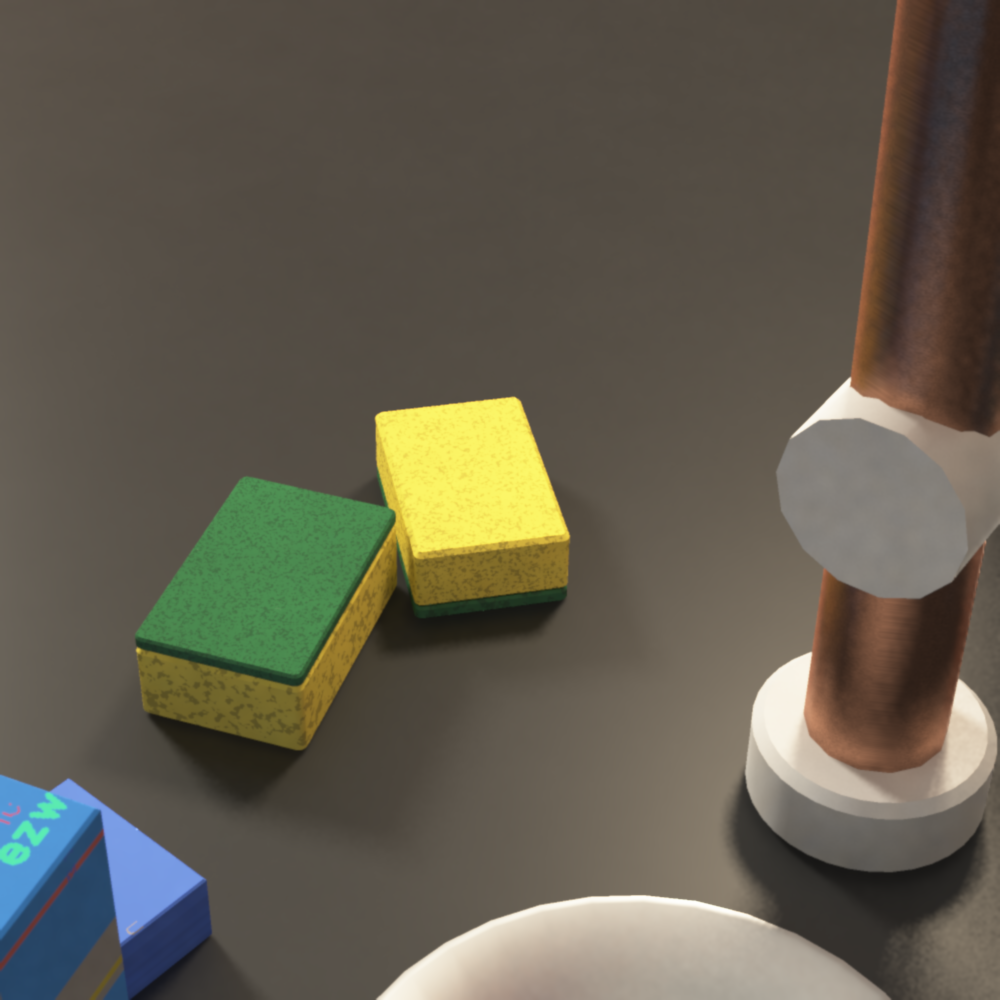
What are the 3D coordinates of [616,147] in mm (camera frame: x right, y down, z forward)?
(62, -187, 1172)

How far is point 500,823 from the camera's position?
79.7 centimetres

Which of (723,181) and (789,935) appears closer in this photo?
(789,935)

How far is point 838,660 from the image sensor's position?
0.751 metres

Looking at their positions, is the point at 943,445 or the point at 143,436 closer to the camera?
the point at 943,445

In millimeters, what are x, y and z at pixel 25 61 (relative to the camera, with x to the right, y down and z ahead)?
(-266, -246, 1236)

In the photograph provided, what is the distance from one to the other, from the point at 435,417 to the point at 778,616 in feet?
0.547

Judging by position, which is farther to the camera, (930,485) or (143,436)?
(143,436)

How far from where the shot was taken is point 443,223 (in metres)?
1.111

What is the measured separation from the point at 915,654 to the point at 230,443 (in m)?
0.355

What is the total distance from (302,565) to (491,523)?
80 mm

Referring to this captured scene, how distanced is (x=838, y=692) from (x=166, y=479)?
1.085 feet

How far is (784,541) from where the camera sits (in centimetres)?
92.2

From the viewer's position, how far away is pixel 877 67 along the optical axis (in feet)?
4.088

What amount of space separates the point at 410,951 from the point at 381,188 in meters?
0.498

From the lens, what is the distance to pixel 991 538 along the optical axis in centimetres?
92.6

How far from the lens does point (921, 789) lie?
2.511 ft

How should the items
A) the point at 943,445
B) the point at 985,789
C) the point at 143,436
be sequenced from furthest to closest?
the point at 143,436 > the point at 985,789 > the point at 943,445

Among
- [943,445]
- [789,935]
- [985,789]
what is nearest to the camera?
[943,445]

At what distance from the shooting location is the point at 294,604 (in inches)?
32.59

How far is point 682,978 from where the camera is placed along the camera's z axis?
73.0 cm

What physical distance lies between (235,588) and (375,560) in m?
0.058

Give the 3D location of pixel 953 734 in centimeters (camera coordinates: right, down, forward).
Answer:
(16.2, 8.4, 78.7)
